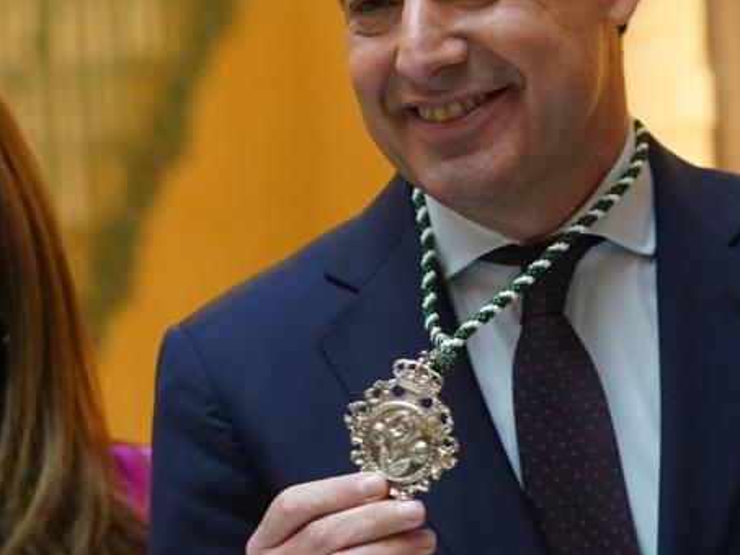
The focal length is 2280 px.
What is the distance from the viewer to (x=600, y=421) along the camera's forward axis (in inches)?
93.4

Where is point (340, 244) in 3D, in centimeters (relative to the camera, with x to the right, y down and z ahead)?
(-3, -4, 256)

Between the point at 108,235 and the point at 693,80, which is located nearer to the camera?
the point at 693,80

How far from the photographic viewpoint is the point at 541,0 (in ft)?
7.54

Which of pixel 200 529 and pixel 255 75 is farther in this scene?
pixel 255 75

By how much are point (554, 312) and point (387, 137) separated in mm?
264

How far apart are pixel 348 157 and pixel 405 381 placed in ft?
11.4

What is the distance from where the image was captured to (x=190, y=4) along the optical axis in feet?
20.5

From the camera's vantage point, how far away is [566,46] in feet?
7.59

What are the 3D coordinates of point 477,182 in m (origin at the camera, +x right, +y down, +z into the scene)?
(0.11, -0.10, 2.30)

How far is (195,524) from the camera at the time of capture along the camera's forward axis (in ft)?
7.96

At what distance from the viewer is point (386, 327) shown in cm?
245

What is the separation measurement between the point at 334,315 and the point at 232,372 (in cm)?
13

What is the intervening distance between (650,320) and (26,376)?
3.09ft

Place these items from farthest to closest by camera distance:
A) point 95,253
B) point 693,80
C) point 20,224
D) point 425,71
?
point 95,253 > point 693,80 > point 20,224 > point 425,71

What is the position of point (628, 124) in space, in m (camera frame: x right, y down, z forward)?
(0.28, -0.17, 2.50)

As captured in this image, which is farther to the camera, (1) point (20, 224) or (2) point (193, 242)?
(2) point (193, 242)

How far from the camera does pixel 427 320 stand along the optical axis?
95.1 inches

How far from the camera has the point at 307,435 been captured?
2410mm

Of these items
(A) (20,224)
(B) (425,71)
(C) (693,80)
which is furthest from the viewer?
(C) (693,80)

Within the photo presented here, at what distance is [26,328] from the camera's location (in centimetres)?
301

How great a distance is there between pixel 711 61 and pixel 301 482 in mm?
2475

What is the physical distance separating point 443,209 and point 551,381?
9.1 inches
